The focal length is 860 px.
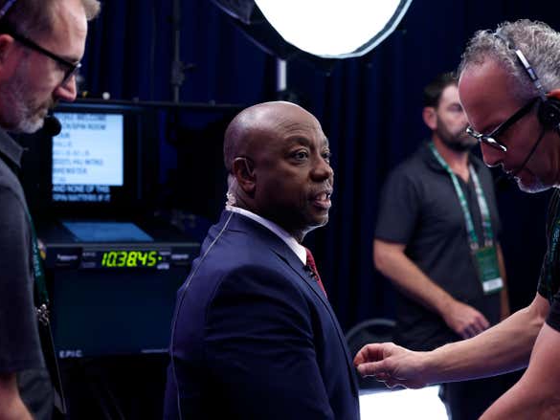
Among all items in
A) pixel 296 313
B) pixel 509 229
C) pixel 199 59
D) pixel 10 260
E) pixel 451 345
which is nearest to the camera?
pixel 10 260

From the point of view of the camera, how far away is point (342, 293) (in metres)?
3.89

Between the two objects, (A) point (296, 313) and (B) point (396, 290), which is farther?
(B) point (396, 290)

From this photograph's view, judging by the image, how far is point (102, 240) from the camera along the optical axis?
2.36 metres

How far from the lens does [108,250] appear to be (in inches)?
91.7

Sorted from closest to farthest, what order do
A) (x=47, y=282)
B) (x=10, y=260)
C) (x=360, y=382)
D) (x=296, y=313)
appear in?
(x=10, y=260), (x=296, y=313), (x=47, y=282), (x=360, y=382)

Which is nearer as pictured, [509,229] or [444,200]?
[444,200]

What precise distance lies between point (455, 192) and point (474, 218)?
123 mm

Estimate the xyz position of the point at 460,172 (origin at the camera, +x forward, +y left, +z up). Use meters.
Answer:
(3.34, -0.70, 0.15)

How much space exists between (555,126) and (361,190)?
7.76 ft

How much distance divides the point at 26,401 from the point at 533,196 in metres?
3.34

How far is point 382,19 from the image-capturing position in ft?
6.10

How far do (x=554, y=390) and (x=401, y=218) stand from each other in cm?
178

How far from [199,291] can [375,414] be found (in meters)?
0.52

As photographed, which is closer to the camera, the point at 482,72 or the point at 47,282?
the point at 482,72

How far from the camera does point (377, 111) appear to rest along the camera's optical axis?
391 cm

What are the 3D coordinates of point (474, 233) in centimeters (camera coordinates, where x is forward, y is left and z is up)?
(323, -73, -9)

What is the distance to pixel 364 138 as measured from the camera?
391 cm

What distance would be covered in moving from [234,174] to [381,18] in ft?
1.79

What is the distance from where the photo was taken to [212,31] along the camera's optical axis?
138 inches

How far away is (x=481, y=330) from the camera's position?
3042 millimetres

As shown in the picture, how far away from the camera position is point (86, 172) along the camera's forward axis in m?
2.70

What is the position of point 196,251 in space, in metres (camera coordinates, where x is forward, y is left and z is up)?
(2.41, 0.23, -0.12)
